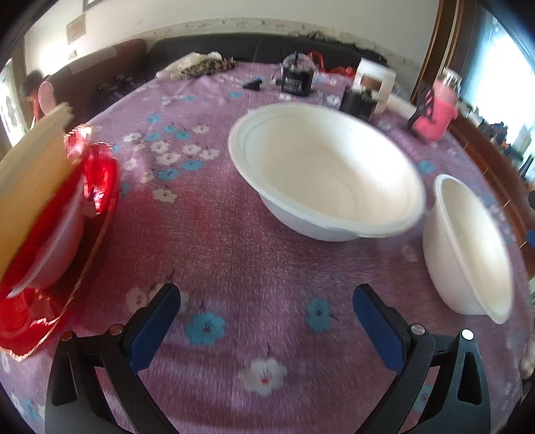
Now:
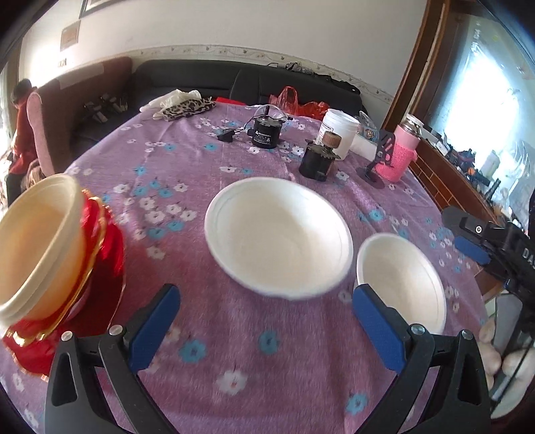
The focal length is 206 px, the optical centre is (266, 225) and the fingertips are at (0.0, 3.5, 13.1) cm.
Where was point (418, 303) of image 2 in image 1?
[486, 268]
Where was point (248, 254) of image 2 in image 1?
[287, 188]
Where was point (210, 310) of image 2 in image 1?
[234, 268]
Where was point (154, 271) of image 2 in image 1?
[160, 220]
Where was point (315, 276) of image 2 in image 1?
[378, 217]
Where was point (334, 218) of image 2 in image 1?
[394, 152]
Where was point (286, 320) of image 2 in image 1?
[342, 282]
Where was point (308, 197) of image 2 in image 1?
[356, 129]
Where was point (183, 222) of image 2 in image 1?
[203, 161]
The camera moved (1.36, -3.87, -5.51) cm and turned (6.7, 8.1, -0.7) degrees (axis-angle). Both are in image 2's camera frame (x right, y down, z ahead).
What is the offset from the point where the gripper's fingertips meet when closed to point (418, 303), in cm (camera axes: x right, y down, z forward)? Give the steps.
Same point in image 1: (486, 268)
Lens distortion: too large to triangulate
Depth ≈ 21.2 cm
Right of the camera ≈ 20.8 cm
Down from the camera ≈ 10.8 cm
Offset = (right, down, depth) - fingertips = (20.8, 10.8, 21.2) - (0.0, 3.5, 13.1) = (20.8, 7.3, 8.1) cm
Between the fingers? no
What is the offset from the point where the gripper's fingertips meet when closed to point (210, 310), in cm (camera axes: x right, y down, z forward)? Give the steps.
Same point in image 1: (234, 268)
Lens distortion: too large to triangulate
Depth ≈ 17.9 cm
Right of the camera ≈ -5.3 cm
Down from the camera ≈ 8.0 cm
Offset = (right, down, depth) - fingertips = (-5.3, 8.0, 17.9) - (0.0, 3.5, 13.1) = (-5.3, 4.5, 4.8) cm
Between the fingers? no
